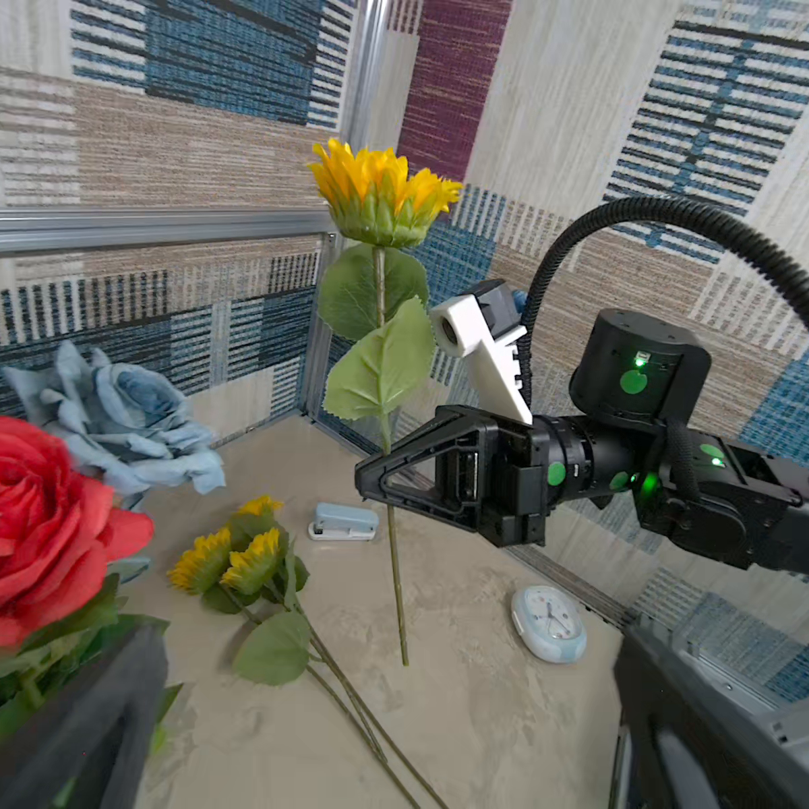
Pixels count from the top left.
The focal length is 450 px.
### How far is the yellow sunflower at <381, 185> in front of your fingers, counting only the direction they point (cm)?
approx. 17.5 centimetres

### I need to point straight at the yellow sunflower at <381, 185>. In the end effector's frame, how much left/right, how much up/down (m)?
0.011 metres left / 0.073 metres up

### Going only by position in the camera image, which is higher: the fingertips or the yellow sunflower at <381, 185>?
the yellow sunflower at <381, 185>

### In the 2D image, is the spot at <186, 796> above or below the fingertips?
below

